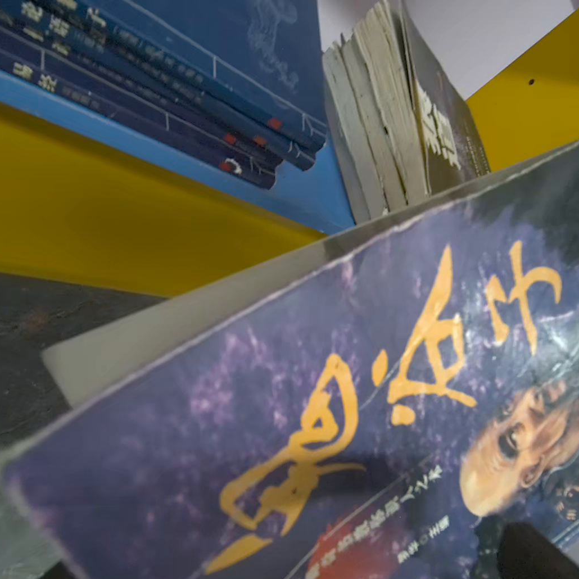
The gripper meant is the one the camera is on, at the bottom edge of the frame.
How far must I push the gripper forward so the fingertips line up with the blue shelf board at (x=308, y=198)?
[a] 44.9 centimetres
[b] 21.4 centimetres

[b] 21.4 centimetres

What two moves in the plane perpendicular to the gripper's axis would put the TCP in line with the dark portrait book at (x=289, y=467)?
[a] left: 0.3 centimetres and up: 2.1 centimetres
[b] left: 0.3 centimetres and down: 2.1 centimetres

[a] left: 0.3 centimetres and up: 2.1 centimetres

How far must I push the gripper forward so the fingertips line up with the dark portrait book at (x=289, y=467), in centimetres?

0.5 centimetres

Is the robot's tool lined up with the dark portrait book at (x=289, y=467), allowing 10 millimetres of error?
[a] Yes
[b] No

[b] No

